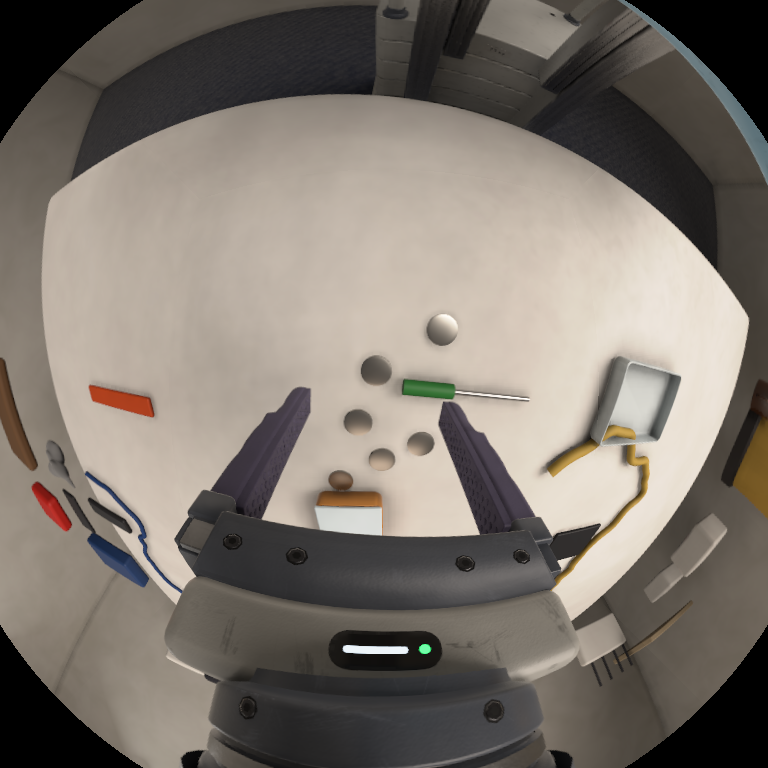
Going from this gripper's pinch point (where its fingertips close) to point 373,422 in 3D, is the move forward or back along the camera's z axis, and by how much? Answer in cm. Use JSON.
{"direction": "forward", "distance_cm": 11.6}

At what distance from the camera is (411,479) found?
31.2 centimetres

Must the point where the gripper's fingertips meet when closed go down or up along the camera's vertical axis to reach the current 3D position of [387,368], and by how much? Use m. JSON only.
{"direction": "up", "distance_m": 0.029}

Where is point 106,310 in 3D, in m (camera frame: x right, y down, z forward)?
(-0.376, -0.100, 0.223)

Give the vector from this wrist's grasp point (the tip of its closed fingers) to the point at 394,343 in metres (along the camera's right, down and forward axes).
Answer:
(0.015, -0.052, 0.087)

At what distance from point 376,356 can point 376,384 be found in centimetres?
2.8

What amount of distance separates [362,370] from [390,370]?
2.7cm

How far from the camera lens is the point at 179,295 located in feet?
0.746

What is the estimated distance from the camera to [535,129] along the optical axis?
1.266 feet

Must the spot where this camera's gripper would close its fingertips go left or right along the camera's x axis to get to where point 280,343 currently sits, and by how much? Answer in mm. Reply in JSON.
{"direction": "left", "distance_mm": 96}

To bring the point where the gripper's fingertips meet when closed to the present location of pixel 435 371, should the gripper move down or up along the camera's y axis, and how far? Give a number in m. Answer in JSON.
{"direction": "up", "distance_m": 0.027}

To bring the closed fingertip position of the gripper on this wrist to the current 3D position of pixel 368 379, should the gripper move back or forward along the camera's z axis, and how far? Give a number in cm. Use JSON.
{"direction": "forward", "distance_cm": 9.5}

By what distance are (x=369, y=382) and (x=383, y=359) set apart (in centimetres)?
2.7

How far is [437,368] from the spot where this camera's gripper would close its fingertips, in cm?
11.6

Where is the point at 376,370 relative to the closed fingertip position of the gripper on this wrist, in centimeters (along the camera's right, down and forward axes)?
(-0.2, -2.7, 9.2)

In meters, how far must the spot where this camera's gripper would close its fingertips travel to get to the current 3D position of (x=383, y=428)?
0.123

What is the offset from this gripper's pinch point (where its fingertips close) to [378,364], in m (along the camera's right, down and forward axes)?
(0.000, -0.033, 0.090)

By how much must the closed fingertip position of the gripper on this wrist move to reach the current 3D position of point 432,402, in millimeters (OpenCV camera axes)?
(55, 5, 109)

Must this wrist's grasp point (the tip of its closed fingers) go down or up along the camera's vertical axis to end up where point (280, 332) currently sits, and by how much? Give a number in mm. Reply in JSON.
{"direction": "up", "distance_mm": 64}

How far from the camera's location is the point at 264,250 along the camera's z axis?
219 millimetres
